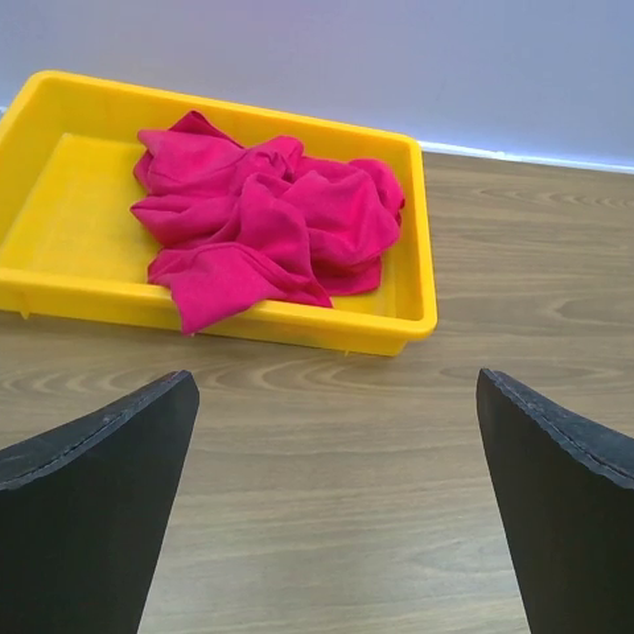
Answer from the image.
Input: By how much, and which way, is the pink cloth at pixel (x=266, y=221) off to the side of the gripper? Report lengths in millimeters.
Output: Left by 60 millimeters
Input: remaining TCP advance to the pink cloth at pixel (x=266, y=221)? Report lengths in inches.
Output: 9 inches
